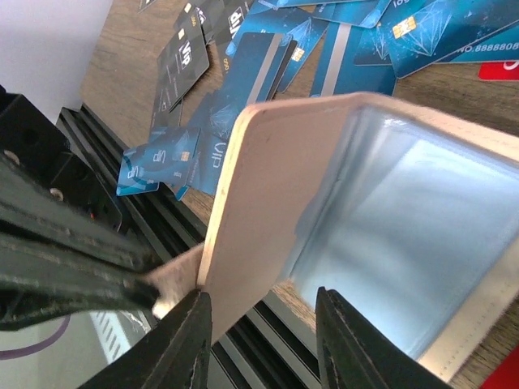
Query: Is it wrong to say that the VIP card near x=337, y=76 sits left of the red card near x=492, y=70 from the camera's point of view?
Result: no
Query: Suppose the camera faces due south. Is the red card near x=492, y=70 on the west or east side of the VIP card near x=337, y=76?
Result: west
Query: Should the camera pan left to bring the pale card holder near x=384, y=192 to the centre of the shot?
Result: no
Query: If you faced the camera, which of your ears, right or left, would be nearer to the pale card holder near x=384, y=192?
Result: left
